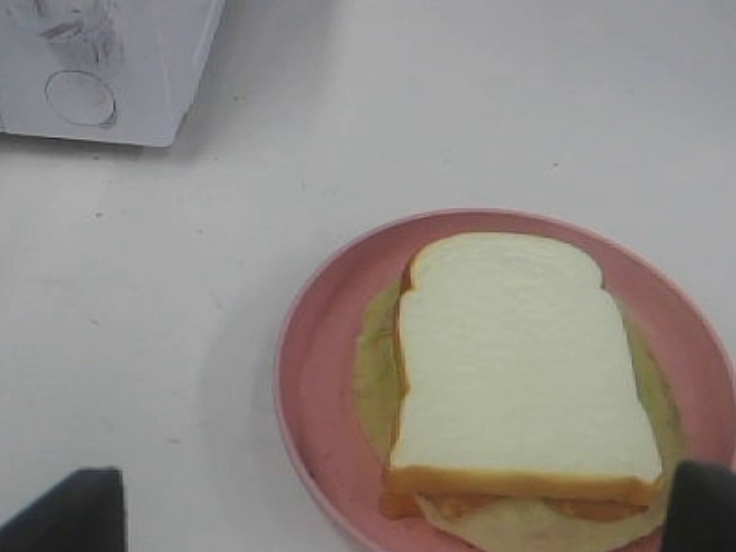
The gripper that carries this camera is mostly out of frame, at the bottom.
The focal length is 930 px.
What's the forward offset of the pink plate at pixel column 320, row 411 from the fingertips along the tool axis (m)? 0.278 meters.
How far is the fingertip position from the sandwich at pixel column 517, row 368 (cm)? 27.9 centimeters.
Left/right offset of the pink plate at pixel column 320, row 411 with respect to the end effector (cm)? Left 2.9 centimeters.
